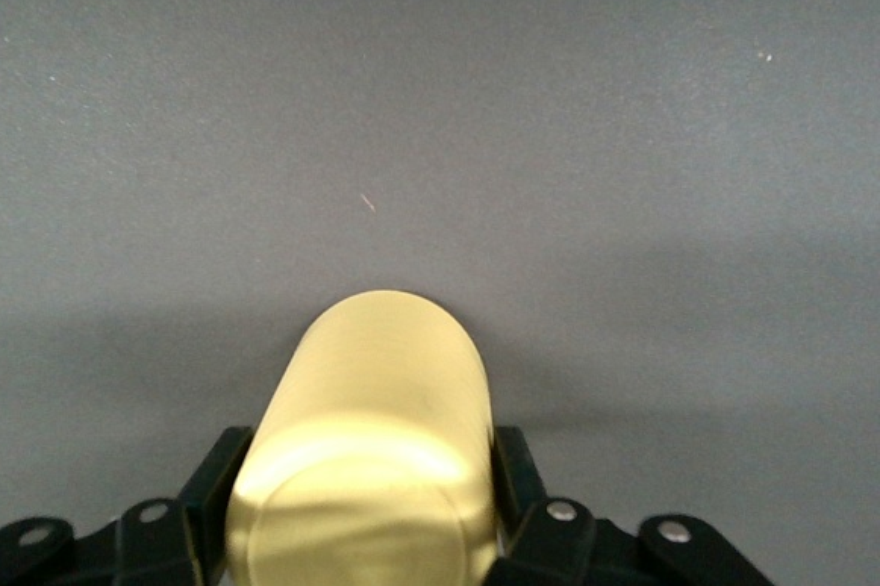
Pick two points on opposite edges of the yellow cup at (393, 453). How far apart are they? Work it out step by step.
Real size ≈ 5.2 cm
Endpoints: (249, 453), (489, 453)
Size in pixels = 489 - 249 = 240 px
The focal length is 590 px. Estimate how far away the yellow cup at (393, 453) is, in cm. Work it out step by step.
Depth = focal length · real size / size in pixels = 590 · 5.2 / 240 = 12.8 cm
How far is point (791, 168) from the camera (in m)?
0.190
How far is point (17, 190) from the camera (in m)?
0.198
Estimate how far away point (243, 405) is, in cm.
20.3
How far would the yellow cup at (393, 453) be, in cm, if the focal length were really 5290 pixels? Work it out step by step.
Depth = focal length · real size / size in pixels = 5290 · 5.2 / 240 = 114.6 cm
